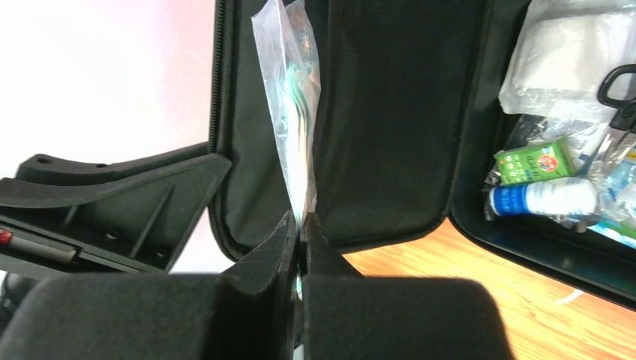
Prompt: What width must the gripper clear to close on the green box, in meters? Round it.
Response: 0.03 m

